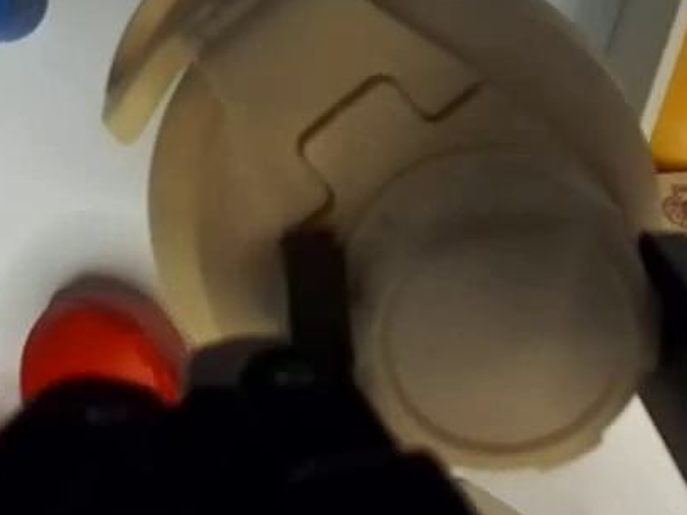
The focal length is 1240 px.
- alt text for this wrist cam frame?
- A dark gripper around a round beige object above a white surface, seen from a wrist camera.
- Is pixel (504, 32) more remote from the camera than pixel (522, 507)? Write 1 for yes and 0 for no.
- 0
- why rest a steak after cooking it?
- Resting lets the juices settle back into the meat so less runs out when you cut it.
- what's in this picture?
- Black gripper fingers are around a round beige item, with a larger beige piece behind it and a red object to the left on a white surface.
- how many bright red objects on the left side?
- just one
